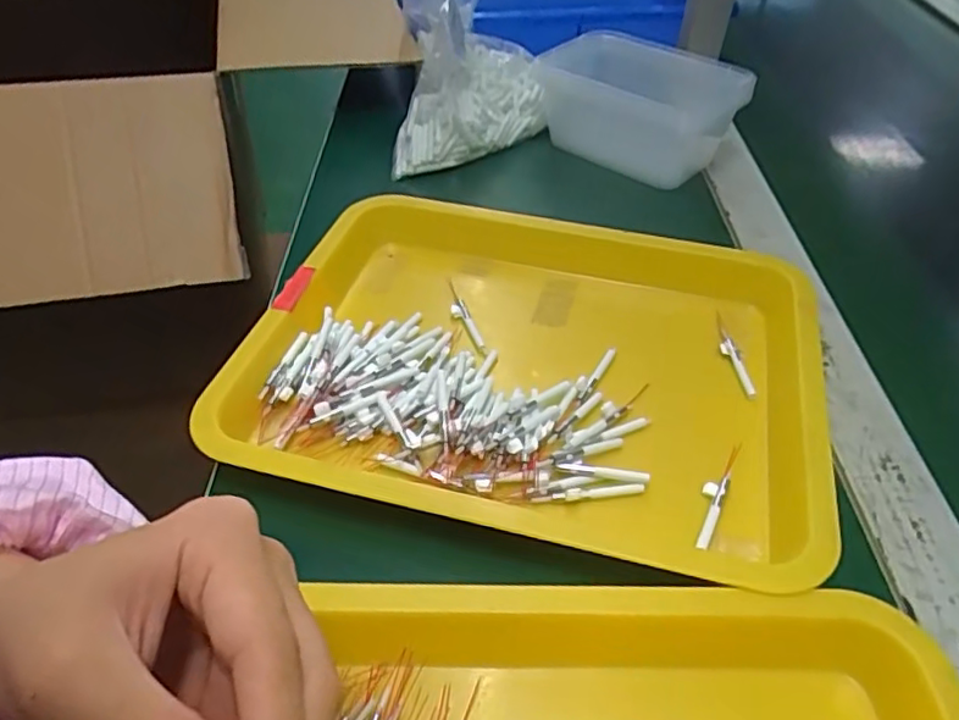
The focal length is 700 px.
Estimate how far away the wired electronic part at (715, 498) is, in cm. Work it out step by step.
Opposite edges: (736, 446), (704, 550)
True span ≈ 5.7 cm
Span in pixels = √((736 - 704)² + (550 - 446)²) = 109 px
Distance = focal length · true span / span in pixels = 700 · 5.7 / 109 = 36.6 cm
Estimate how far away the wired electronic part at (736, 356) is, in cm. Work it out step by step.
Opposite edges: (716, 320), (755, 394)
True span ≈ 5.4 cm
Span in pixels = √((755 - 716)² + (394 - 320)²) = 84 px
Distance = focal length · true span / span in pixels = 700 · 5.4 / 84 = 45.0 cm
